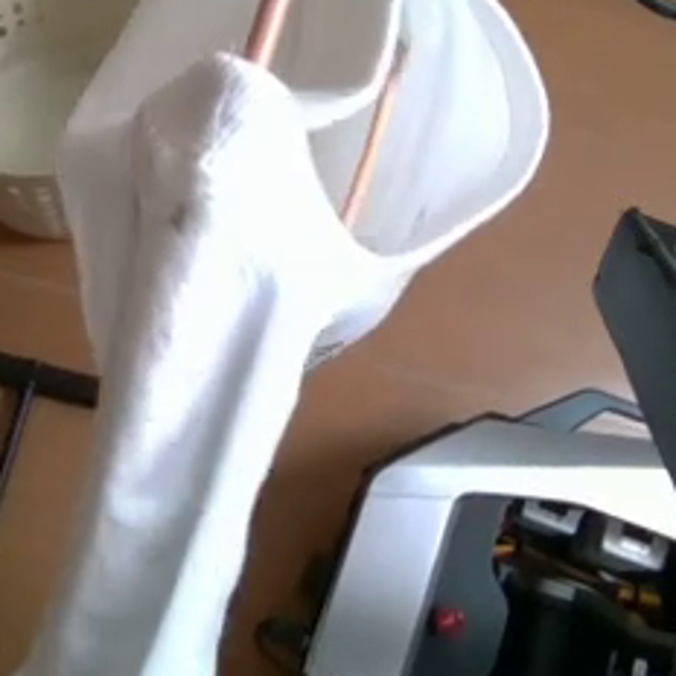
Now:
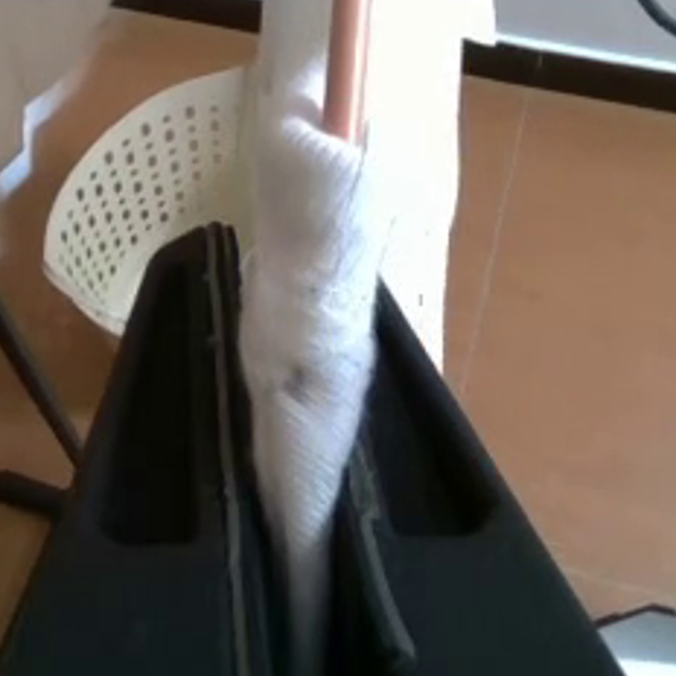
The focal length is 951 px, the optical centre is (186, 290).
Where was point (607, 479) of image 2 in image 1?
[452, 287]
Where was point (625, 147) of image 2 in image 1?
out of view
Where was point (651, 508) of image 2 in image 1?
[491, 312]
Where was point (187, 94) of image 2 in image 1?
out of view
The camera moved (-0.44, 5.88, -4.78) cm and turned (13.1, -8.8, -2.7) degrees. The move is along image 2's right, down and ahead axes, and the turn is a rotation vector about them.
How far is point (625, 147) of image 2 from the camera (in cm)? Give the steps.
Same point in image 1: out of view, so can't triangulate
Depth by eye ~ 157.0 cm
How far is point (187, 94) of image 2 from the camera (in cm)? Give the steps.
Same point in image 1: out of view, so can't triangulate
Depth by eye ~ 131.2 cm
